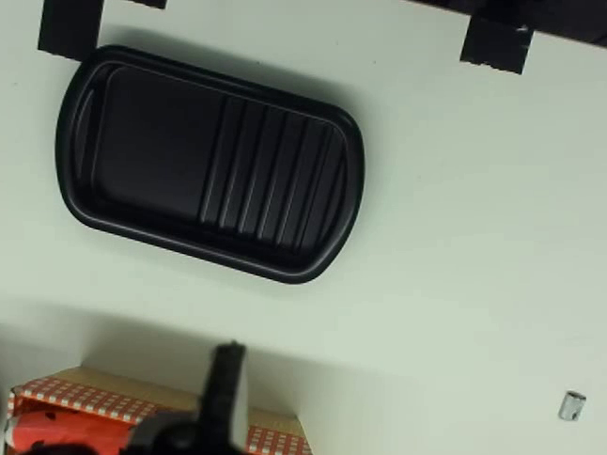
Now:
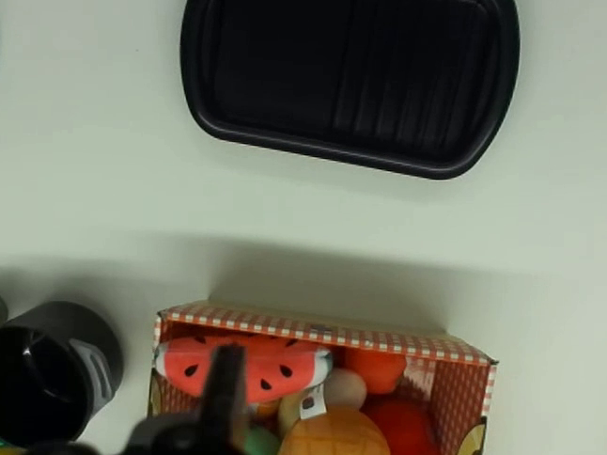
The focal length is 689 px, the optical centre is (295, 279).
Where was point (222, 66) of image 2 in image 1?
[97, 158]
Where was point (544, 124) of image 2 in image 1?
[391, 240]
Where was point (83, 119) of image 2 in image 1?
out of view
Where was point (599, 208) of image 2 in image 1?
[440, 319]
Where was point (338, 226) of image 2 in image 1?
[201, 312]
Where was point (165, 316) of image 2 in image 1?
[18, 392]
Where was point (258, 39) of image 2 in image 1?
[132, 138]
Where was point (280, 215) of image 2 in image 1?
[148, 297]
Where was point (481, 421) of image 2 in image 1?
out of view
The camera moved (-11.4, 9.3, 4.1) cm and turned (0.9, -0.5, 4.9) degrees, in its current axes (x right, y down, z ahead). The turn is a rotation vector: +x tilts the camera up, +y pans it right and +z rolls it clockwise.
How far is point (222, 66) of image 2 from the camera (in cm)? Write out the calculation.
In image 1: (97, 158)
Lens distortion: small
Without the rotation = (97, 158) rotated by (-0.9, 0.5, -4.9) degrees = (95, 186)
Parallax in x = 95 − 222 = -127 px
Pixels from centre = 95 − 295 = -200 px
Depth = (focal length × move right − pixels from centre × move ahead) ÷ parallax = (689 × (-11.4) − (-200) × 4.1) ÷ (-127) = (-7854.6 − (-820)) ÷ (-127) = -7034.6 ÷ (-127) = 55.4 cm
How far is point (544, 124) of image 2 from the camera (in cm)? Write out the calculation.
In image 1: (391, 240)
Lens distortion: small
Without the rotation = (391, 240) rotated by (-0.9, 0.5, -4.9) degrees = (394, 242)
Parallax in x = 394 − 544 = -150 px
Pixels from centre = 394 − 295 = 99 px
Depth = (focal length × move right − pixels from centre × move ahead) ÷ parallax = (689 × (-11.4) − 99 × 4.1) ÷ (-150) = (-7854.6 − 405.9) ÷ (-150) = -8260.5 ÷ (-150) = 55.1 cm
